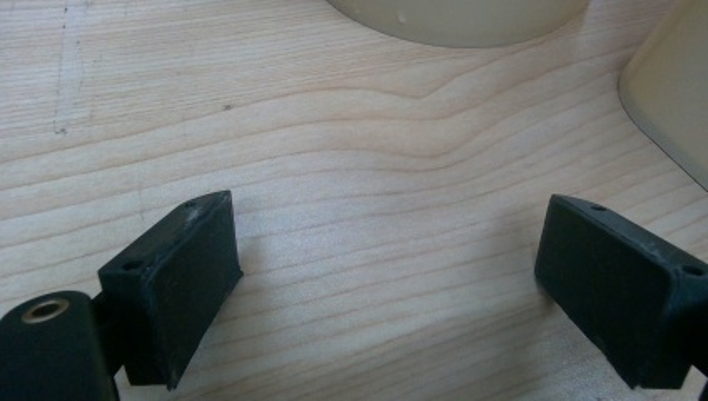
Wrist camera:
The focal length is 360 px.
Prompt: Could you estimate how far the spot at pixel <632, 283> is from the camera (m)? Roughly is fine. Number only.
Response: 0.07

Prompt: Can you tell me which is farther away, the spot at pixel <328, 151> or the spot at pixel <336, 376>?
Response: spot at pixel <328, 151>

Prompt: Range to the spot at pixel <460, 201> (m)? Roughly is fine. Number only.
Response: 0.11

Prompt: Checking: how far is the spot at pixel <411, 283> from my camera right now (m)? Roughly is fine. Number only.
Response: 0.10

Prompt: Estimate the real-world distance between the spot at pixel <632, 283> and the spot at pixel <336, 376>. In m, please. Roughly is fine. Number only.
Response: 0.07

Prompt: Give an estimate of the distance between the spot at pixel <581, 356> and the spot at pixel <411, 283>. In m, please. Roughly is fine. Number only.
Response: 0.05

